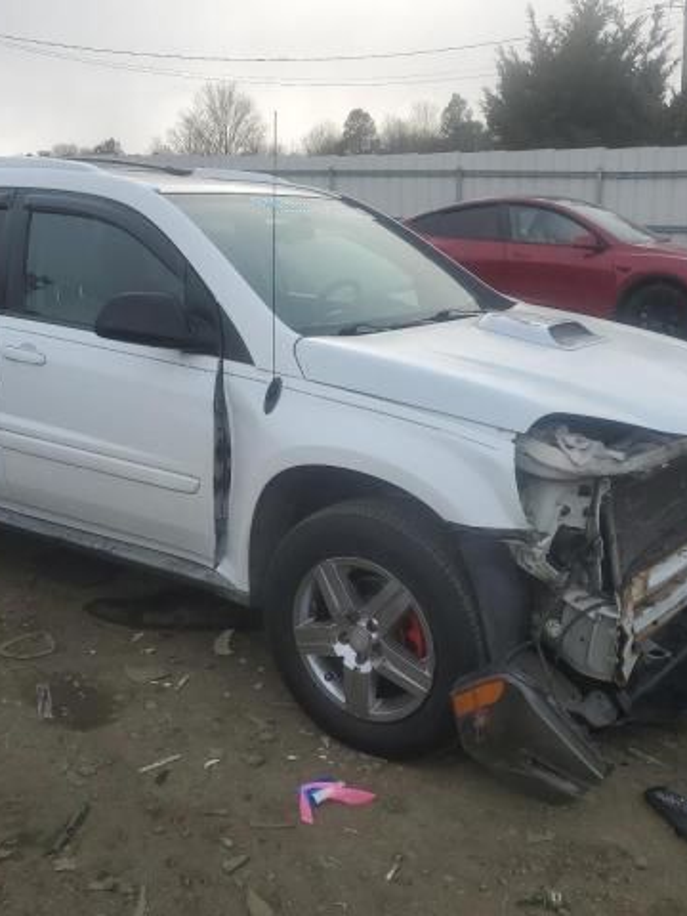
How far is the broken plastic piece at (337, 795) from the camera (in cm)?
302.9
